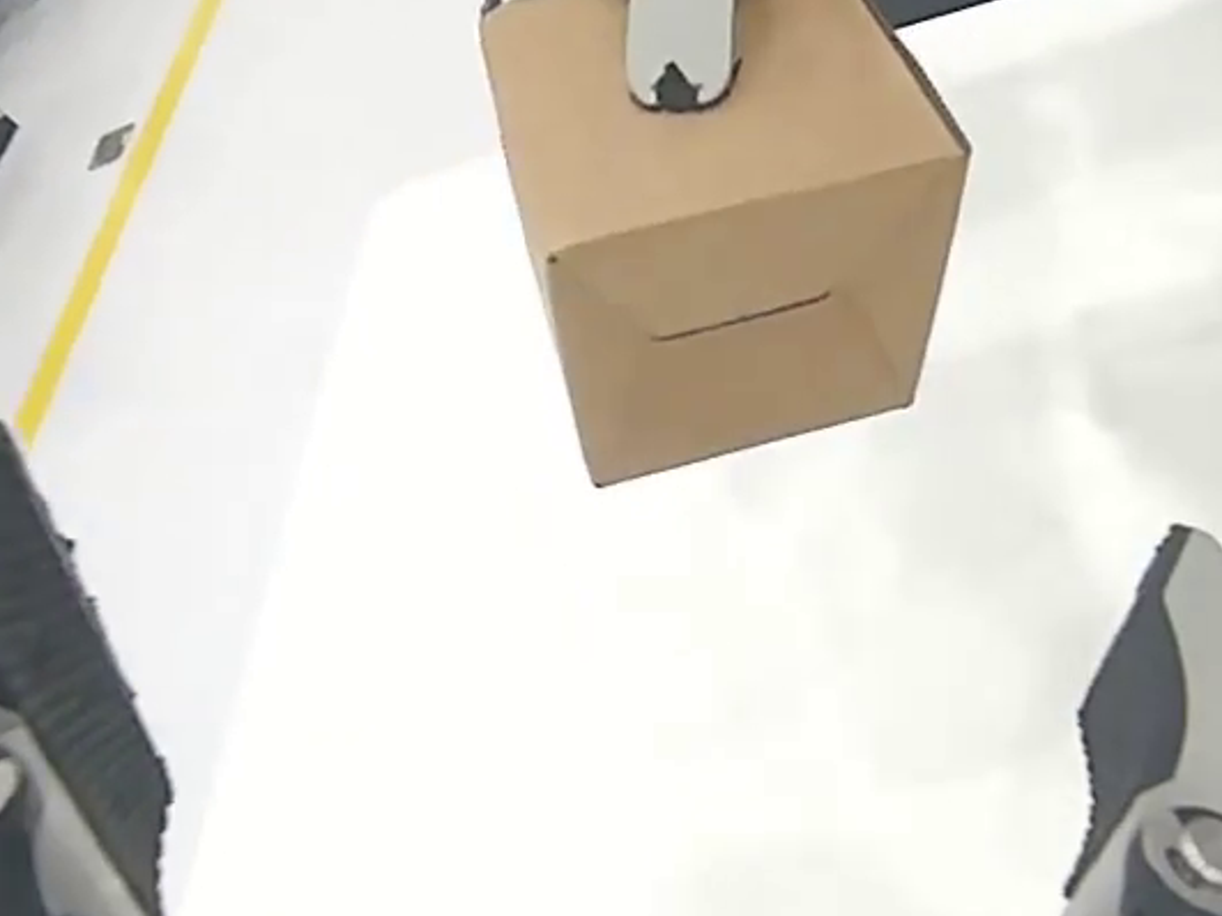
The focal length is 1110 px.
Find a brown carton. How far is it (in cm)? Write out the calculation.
Position in the image: (744, 265)
Endpoints: (531, 249), (960, 136)
Apparent span = sqrt((960 - 531)**2 + (249 - 136)**2) = 444 px
Real span ~ 8.5 cm
Depth = focal length * real span / apparent span = 1110 * 8.5 / 444 = 21.2 cm
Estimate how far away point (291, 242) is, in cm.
203.8
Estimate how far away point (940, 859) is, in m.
0.409
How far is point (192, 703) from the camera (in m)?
1.606
